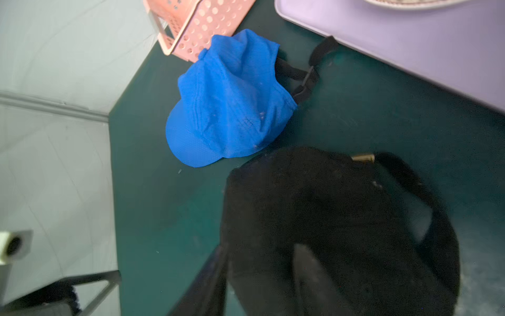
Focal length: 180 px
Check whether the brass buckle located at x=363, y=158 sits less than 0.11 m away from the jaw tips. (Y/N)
N

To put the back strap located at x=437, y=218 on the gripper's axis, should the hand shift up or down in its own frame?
You'd move down.

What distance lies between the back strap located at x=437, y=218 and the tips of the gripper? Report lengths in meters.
That's about 0.174 m.

